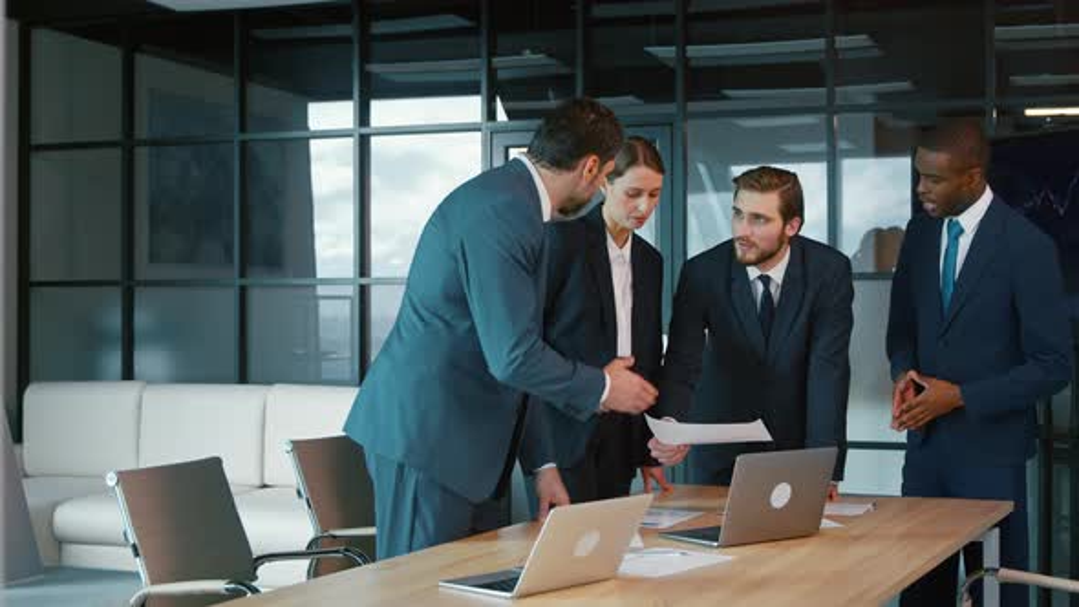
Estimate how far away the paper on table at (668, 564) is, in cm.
271.7
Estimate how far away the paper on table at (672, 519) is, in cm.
333.6
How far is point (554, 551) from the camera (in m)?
2.361
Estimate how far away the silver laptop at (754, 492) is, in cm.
295.3
